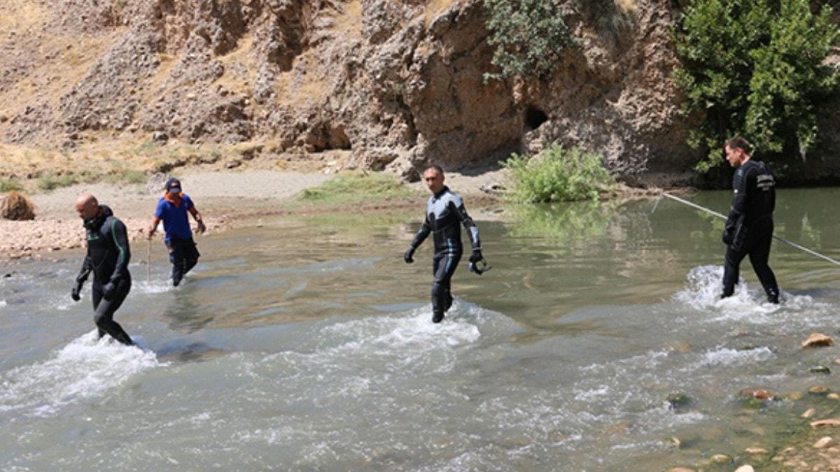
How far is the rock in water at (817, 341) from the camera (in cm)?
713.7
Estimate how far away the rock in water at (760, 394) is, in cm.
591.8
